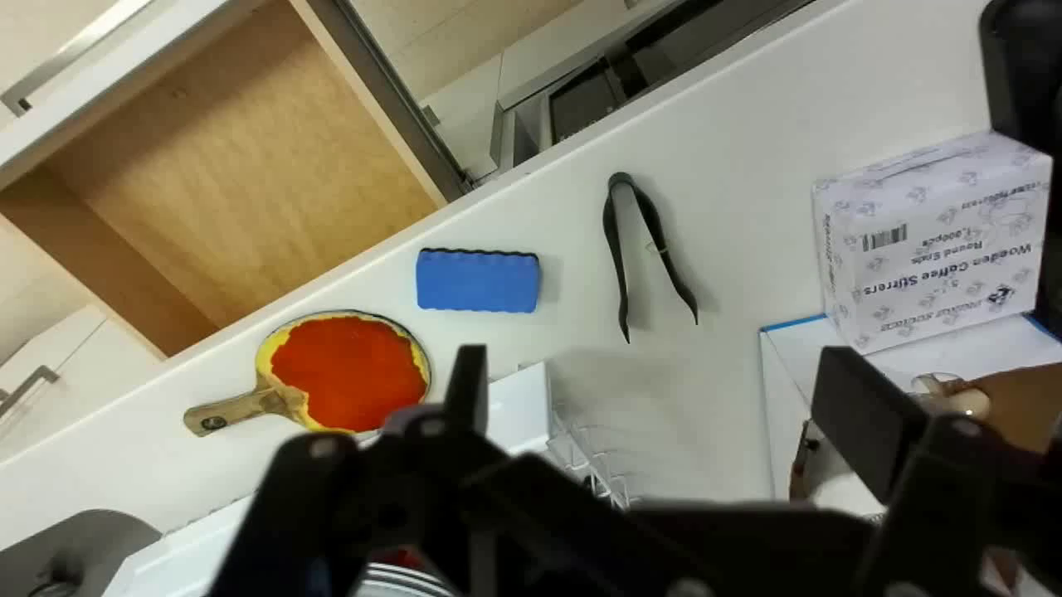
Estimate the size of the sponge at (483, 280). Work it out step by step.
Real size ≈ 10.8 cm
Edge pixels: (415, 278), (541, 283)
Size in pixels = √((541 - 415)² + (283 - 278)²) = 126 px
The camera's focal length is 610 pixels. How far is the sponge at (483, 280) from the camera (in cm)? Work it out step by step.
Depth = focal length · real size / size in pixels = 610 · 10.8 / 126 = 52.3 cm
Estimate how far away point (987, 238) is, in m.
0.484
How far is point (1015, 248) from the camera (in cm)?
49.0
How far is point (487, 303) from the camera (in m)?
0.534
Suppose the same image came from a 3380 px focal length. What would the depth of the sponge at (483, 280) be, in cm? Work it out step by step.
Depth = focal length · real size / size in pixels = 3380 · 10.8 / 126 = 289.7 cm
